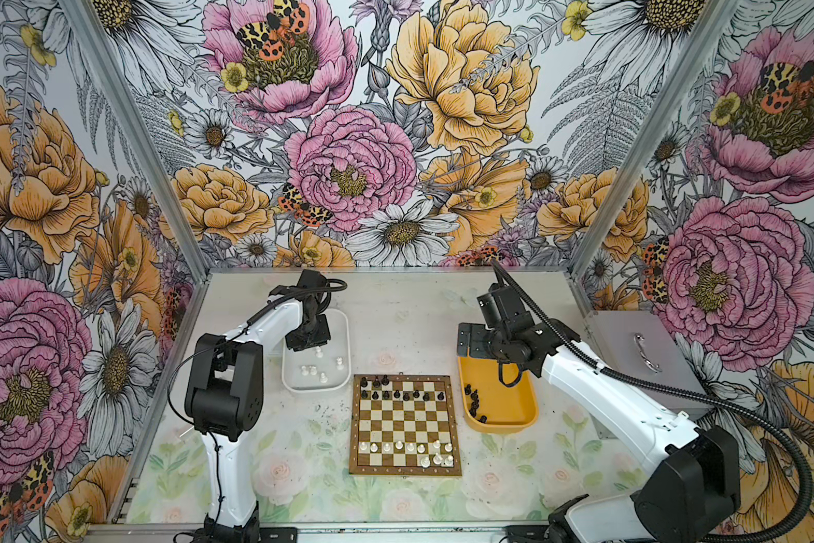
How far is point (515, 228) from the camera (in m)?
1.18
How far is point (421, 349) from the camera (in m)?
1.06
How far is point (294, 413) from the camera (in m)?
0.94
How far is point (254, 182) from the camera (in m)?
1.06
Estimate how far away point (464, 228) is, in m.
1.18
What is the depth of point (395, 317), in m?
1.13
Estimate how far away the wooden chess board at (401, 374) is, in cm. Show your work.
Edge pixels: (354, 374), (448, 374)
Physical size ≈ 23.2 cm
Size in the image = 448 - 354 = 94 px
Focal length ≈ 390 px
Distance from the camera = focal length * physical size / size in the image = 390 * 23.2 / 94 = 96.3 cm
